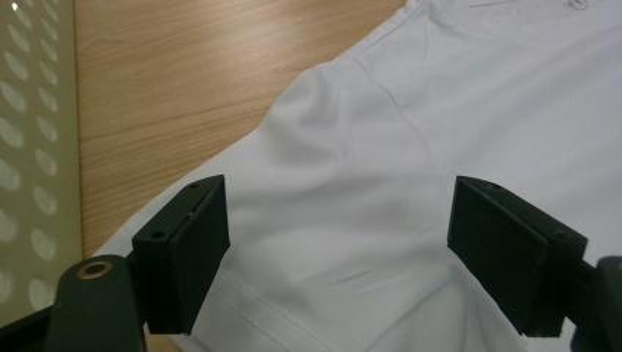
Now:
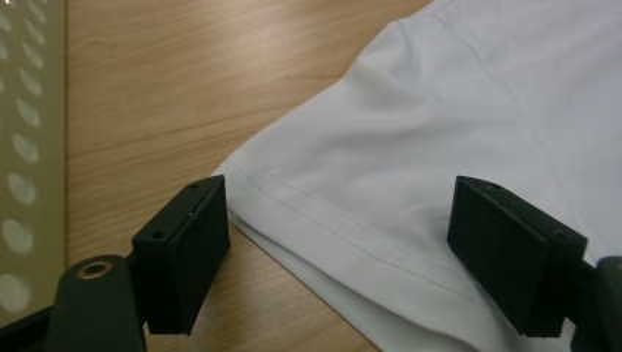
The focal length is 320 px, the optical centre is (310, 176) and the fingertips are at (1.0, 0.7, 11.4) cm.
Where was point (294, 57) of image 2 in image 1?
[283, 52]
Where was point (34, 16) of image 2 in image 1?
[48, 15]
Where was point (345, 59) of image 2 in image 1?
[328, 54]
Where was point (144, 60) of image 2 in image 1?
[147, 55]
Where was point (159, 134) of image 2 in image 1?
[161, 120]
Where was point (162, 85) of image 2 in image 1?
[163, 78]
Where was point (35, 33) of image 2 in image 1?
[50, 30]
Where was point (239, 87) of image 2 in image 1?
[234, 78]
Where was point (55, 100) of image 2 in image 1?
[68, 90]
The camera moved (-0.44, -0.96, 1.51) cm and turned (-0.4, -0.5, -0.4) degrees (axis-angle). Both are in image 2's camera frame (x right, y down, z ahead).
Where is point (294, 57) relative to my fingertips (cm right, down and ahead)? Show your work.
Match in image 1: (283, 52)
Lens distortion: small
With the camera's turn undone = (283, 52) rotated by (0.4, 0.5, 0.4) degrees = (287, 49)
Disparity in y = 49 - 57 = -8 px, too small to triangulate
Estimated depth ≈ 14.8 cm
Right of the camera = (x - centre x) × depth / focal length = (294 - 310) × 14.8 / 320 = -0.7 cm
Down from the camera = (y - centre y) × depth / focal length = (57 - 176) × 14.8 / 320 = -5.5 cm
Offset = (right, down, depth) - fingertips = (-0.7, -5.5, 14.8) - (1.0, 0.7, 11.4) = (-1.7, -6.2, 3.4) cm
Between the fingers? no
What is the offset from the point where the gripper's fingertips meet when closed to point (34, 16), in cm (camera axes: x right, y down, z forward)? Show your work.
Match in image 1: (48, 15)
Lens distortion: small
With the camera's turn undone = (48, 15) rotated by (0.4, 0.5, 0.4) degrees = (53, 12)
Disparity in x = 53 - 34 = 19 px
Pixels from centre = 53 - 310 = -257 px
Depth = (focal length × move right - pixels from centre × move ahead) / disparity = (320 × (-0.44) - (-257) × 1.51) / 19 = (-140.8 - (-388.07)) / 19 = 247.27 / 19 = 13.0 cm
Right of the camera = (x - centre x) × depth / focal length = (34 - 310) × 13.0 / 320 = -11.2 cm
Down from the camera = (y - centre y) × depth / focal length = (16 - 176) × 13.0 / 320 = -6.5 cm
Offset = (right, down, depth) - fingertips = (-11.2, -6.5, 13.0) - (1.0, 0.7, 11.4) = (-12.2, -7.2, 1.6) cm
Between the fingers? no
